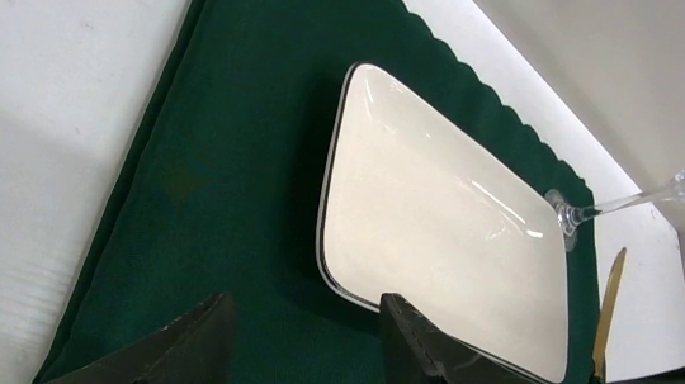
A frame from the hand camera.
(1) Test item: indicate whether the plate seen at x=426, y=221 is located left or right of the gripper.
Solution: right
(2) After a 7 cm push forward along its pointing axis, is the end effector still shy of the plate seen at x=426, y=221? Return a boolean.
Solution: True
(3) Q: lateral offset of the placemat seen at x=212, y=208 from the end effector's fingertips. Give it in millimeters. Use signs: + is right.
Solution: -52
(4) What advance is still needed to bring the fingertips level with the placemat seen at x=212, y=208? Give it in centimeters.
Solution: 8.5
